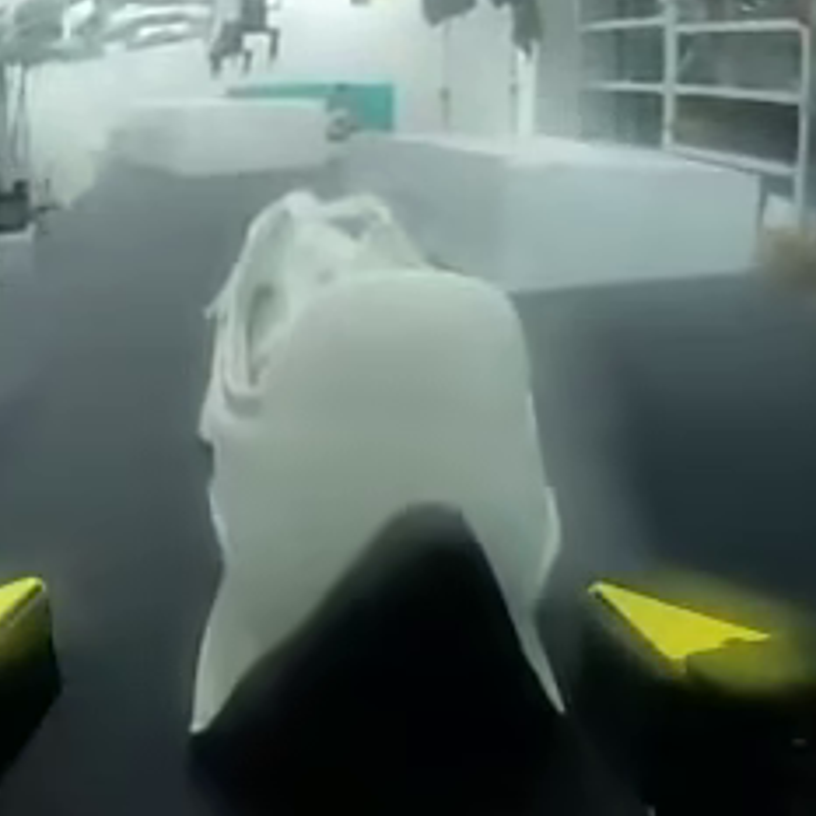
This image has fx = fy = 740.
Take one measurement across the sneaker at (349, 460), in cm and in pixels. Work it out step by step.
Actual size ~ 6.6 cm
Edges: (211, 460), (541, 460)
Apparent size = 541 - 211 = 330 px
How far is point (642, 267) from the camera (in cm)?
59.0
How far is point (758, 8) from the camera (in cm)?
358.8
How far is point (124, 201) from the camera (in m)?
1.068
